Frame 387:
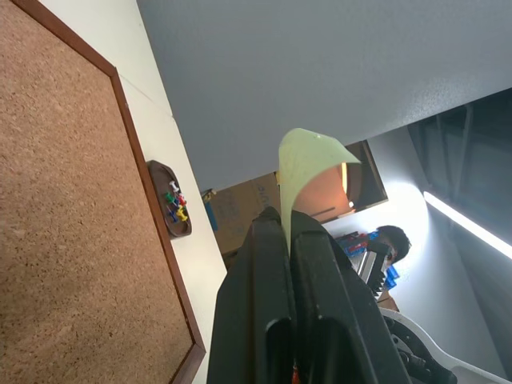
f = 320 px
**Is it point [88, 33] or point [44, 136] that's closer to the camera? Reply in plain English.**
Point [44, 136] is closer.

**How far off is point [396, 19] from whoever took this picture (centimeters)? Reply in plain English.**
Its depth is about 72.3 centimeters.

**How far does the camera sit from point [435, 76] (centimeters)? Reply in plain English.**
Roughly 80.3 centimeters.

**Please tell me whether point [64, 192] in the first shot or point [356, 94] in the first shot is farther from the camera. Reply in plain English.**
Probably point [356, 94] in the first shot.

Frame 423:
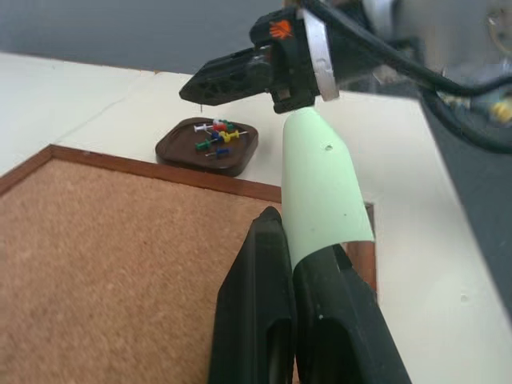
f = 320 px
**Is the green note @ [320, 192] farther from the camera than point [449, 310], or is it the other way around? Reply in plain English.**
It would be point [449, 310].

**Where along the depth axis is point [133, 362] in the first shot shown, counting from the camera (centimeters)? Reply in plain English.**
18.6 centimeters from the camera.

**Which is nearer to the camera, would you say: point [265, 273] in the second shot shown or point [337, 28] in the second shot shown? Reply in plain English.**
Point [265, 273] in the second shot shown, by the look of it.

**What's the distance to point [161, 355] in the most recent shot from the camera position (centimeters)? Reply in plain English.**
It's about 15.3 centimeters away.

